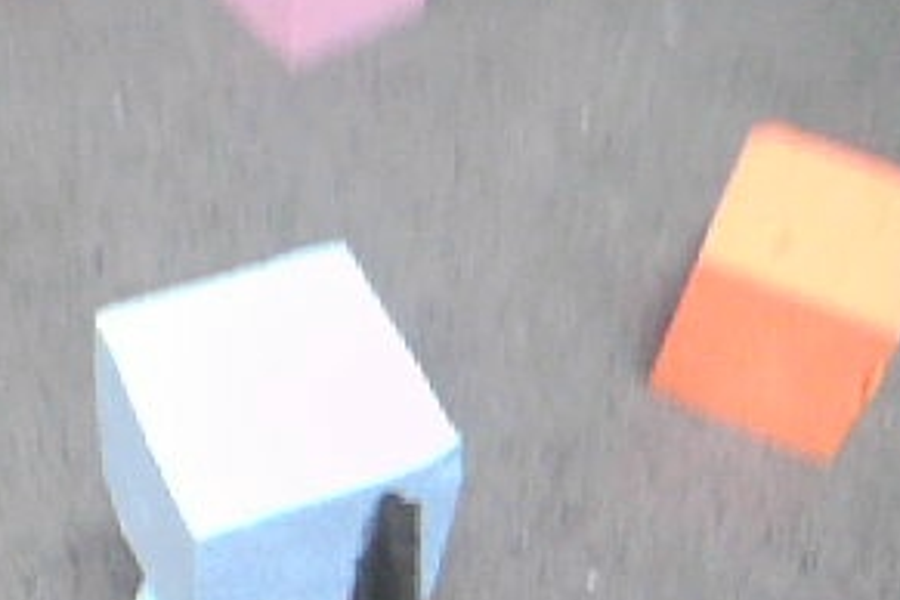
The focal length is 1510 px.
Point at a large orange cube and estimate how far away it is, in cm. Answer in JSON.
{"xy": [799, 298], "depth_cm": 41.7}
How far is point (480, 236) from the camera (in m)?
0.508
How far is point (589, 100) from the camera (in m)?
0.559
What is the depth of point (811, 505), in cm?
44.8
